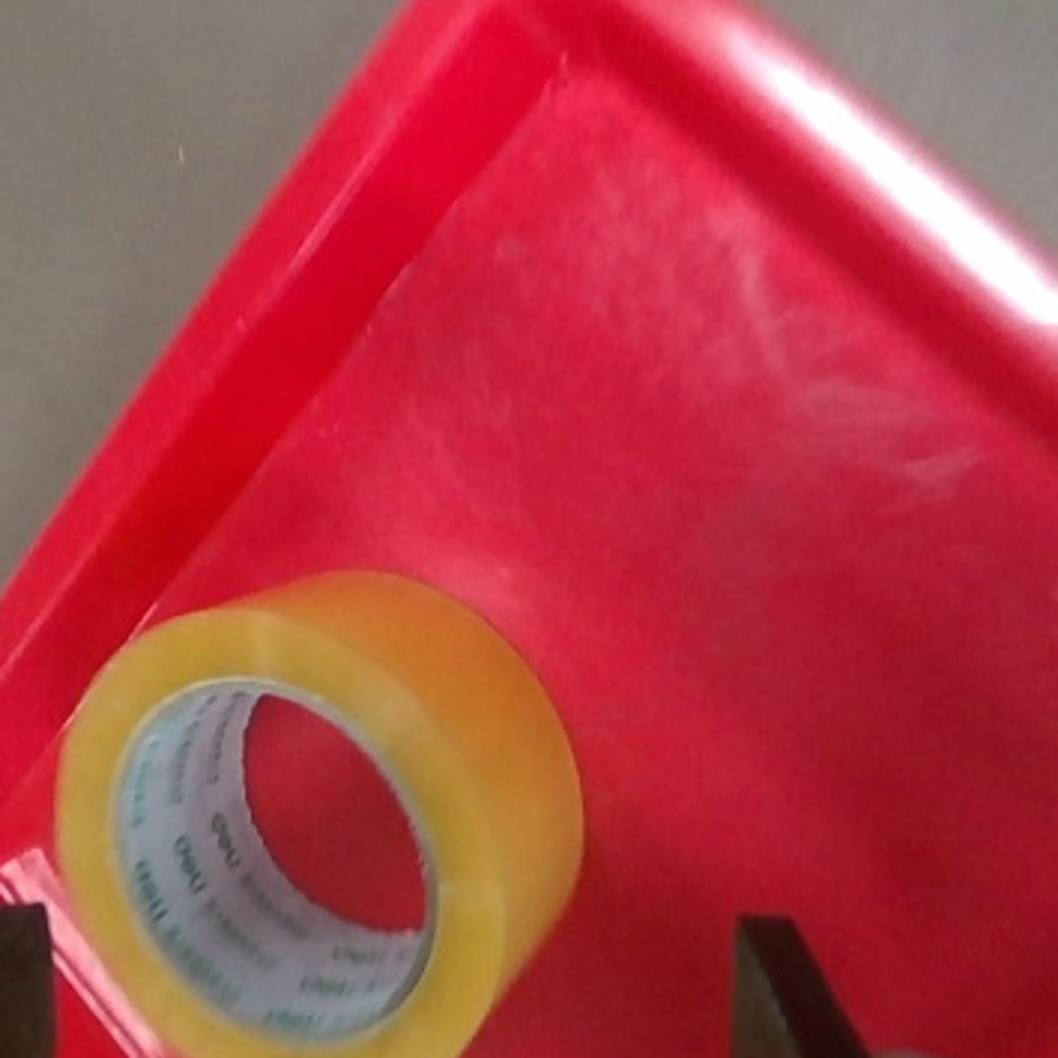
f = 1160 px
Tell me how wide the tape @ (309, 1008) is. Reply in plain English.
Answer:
Somewhere near 0.121 m.
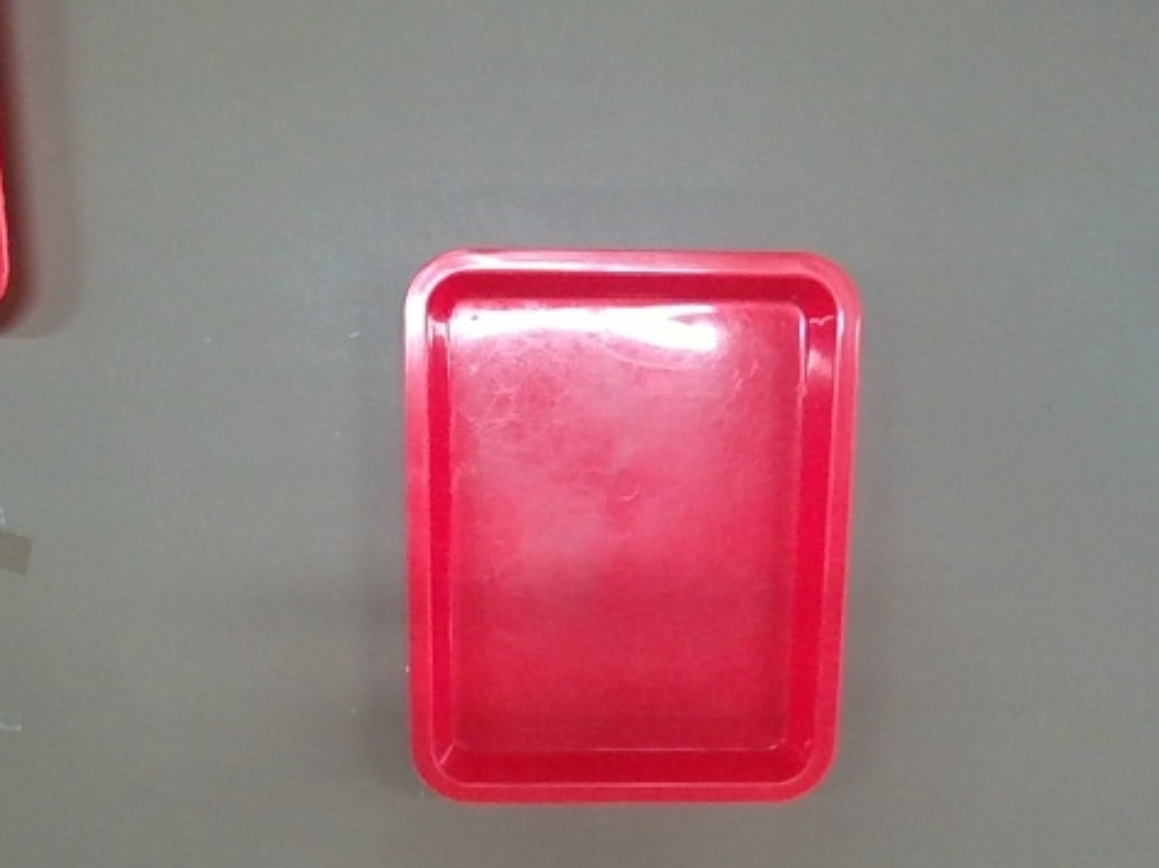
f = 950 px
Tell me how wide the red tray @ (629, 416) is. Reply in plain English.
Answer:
Somewhere near 0.261 m.
